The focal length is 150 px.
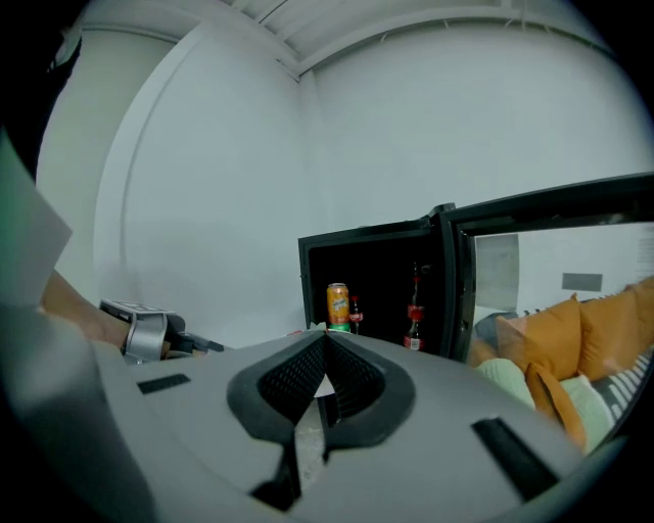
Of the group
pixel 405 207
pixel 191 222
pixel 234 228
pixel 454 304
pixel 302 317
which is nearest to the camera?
pixel 454 304

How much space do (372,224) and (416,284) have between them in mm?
456

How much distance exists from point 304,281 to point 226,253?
1.195 feet

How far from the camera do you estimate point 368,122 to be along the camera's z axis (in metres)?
0.73

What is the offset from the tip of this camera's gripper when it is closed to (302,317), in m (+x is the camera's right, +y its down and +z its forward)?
(-0.136, 0.289, 0.760)

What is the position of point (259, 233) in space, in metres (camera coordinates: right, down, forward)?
(-0.316, -0.118, 0.677)

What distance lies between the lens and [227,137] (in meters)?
0.52

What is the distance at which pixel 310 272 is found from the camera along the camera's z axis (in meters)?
0.42

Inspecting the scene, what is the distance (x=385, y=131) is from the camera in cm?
68.5

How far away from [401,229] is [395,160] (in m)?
0.63

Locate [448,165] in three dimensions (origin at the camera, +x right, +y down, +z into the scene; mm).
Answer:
(571, -440, 555)

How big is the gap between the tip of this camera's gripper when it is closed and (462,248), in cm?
24.0

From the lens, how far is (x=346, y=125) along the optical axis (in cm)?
79.7

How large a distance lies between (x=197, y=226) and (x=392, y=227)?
63.4 centimetres

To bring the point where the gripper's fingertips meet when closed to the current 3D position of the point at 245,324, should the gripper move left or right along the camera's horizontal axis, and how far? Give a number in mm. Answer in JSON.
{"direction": "left", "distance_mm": 344}

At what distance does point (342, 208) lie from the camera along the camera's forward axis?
85.8 centimetres

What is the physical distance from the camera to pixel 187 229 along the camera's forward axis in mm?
433

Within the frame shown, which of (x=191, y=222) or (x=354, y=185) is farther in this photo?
(x=354, y=185)

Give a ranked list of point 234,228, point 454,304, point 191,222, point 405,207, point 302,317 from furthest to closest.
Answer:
point 302,317 → point 405,207 → point 234,228 → point 191,222 → point 454,304

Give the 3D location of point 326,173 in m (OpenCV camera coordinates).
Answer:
(-0.006, -0.537, 0.893)

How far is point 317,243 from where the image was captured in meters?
0.40

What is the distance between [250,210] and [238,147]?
12.69 inches

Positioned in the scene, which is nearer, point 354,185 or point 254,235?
point 254,235

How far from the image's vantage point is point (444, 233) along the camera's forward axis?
0.674 feet

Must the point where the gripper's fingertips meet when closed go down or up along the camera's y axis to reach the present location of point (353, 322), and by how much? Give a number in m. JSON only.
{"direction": "down", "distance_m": 0.187}

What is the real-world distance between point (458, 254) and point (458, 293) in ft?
0.20

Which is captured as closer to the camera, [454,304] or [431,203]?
[454,304]
